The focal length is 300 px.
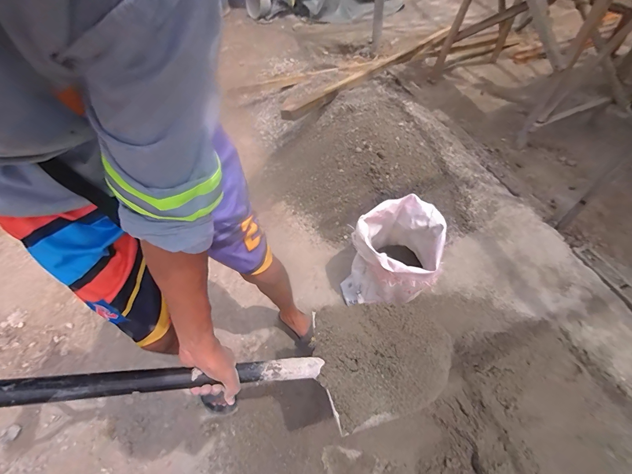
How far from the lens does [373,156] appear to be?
1.452 meters

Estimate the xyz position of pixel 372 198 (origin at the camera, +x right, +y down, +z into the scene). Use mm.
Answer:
(272, -187, 1445)

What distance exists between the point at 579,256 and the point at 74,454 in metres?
2.307

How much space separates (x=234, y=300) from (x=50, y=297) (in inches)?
29.41

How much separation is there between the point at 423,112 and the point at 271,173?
1.165 meters

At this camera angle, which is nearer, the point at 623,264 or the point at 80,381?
the point at 80,381

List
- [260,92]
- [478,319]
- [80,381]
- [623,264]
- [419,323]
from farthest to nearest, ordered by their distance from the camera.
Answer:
1. [260,92]
2. [623,264]
3. [478,319]
4. [419,323]
5. [80,381]

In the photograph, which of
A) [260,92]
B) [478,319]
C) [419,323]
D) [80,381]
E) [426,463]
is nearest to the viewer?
[80,381]

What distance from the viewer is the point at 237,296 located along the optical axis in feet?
3.788

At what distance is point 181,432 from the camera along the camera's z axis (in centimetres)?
89.6

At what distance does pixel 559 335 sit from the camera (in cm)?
113.9

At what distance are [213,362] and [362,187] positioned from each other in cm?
115.5

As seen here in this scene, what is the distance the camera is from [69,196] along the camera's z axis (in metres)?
0.426

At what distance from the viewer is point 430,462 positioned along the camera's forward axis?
85.5 cm

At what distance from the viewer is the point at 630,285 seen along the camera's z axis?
1521 mm

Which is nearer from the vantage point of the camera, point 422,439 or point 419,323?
point 419,323

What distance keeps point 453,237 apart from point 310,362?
1113mm

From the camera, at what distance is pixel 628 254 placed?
66.81 inches

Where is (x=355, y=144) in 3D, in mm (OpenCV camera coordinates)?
(197, -467, 1512)

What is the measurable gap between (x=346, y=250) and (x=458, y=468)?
0.812m

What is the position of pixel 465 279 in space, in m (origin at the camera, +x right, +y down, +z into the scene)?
(0.635, 0.181, 1.282)

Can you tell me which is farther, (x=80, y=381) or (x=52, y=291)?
(x=52, y=291)

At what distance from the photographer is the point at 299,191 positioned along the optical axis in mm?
1568
